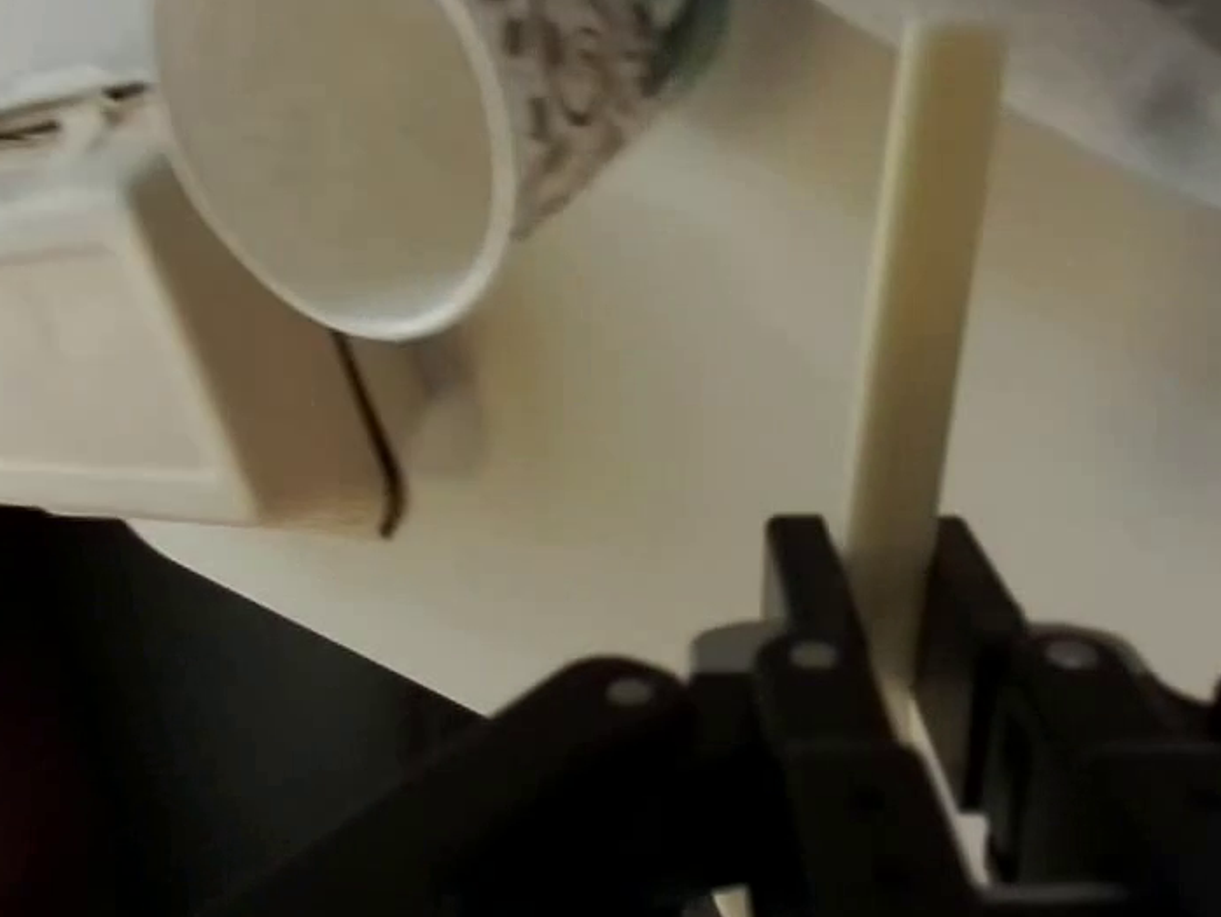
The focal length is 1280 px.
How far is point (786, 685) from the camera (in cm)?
12.3
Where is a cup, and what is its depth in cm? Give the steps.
Pixel: (429, 79)
Edge pixels: (162, 101), (678, 90)
Span in pixels = sqrt((678 - 162)**2 + (101 - 90)**2) = 516 px
Real span ~ 10.7 cm
Distance = focal length * real span / span in pixels = 1280 * 10.7 / 516 = 26.5 cm
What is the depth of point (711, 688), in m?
0.13
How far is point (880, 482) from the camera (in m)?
0.16
